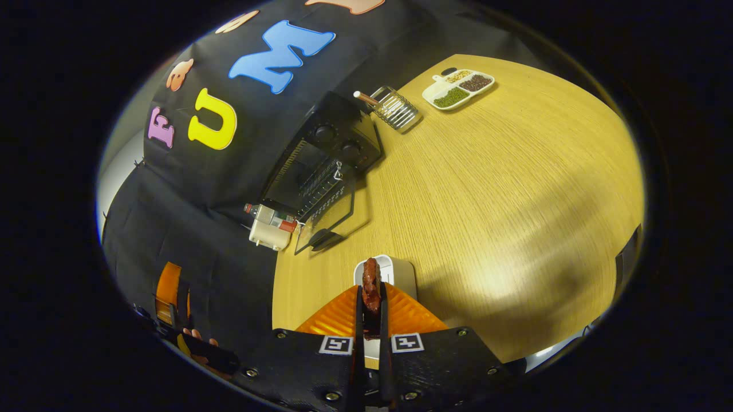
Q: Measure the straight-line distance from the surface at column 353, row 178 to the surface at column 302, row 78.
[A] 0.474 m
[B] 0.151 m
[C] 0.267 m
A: [A] 0.474 m
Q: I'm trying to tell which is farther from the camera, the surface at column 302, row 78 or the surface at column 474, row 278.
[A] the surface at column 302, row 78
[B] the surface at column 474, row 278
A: [A] the surface at column 302, row 78
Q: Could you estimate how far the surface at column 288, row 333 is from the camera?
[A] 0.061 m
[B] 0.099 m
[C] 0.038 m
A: [A] 0.061 m
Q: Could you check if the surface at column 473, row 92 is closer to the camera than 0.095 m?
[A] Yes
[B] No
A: [B] No
